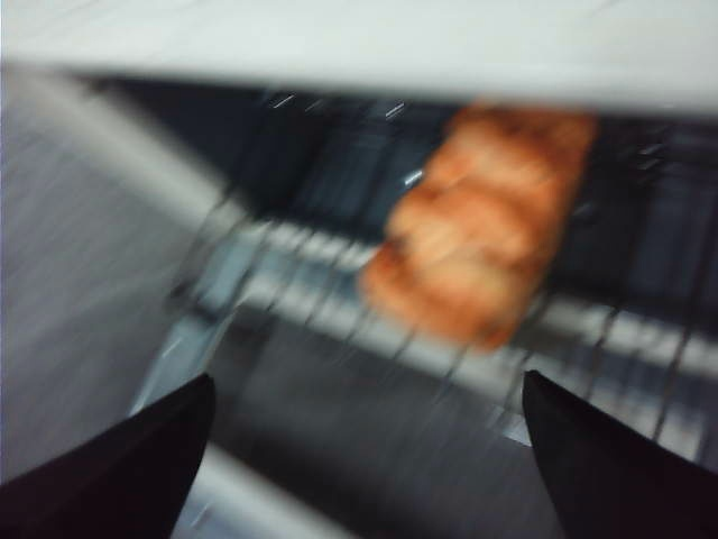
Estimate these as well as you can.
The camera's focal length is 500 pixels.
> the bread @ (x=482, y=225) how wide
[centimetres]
5.3 cm
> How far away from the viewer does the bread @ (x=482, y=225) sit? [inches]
6.4 in
